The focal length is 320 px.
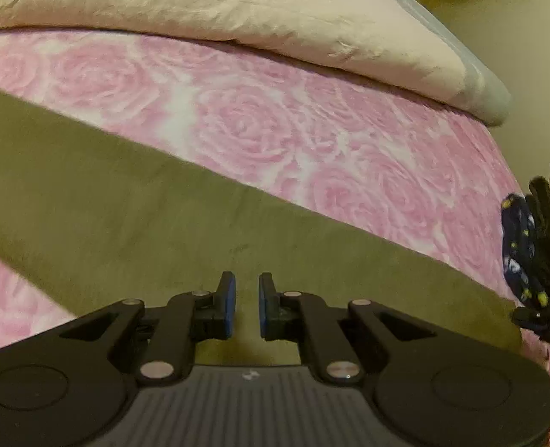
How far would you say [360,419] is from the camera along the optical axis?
0.162ft

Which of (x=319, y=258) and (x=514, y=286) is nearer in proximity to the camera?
(x=319, y=258)

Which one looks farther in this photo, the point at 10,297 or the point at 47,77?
the point at 47,77

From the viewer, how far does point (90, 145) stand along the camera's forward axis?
22.2 centimetres

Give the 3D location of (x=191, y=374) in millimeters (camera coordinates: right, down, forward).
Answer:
(-17, 33, 62)

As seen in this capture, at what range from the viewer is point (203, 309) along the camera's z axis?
0.103 metres

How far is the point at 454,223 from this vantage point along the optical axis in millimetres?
394

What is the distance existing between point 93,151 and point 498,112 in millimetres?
907

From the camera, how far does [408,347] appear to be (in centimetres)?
6.9

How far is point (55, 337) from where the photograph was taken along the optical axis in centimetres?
6.3

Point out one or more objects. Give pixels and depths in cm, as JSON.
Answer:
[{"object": "olive green garment", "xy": [95, 186], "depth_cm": 20.9}, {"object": "pink rose bedspread", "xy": [299, 131], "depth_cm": 33.8}]

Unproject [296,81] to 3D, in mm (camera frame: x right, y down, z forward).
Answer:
(30, -184, 388)

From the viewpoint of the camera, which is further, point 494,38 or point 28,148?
point 494,38

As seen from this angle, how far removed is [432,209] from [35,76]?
0.484 metres

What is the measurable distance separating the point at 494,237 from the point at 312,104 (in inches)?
14.46

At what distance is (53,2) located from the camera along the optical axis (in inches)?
9.06

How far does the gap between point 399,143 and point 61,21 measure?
0.477 meters

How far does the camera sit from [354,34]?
15.66 inches
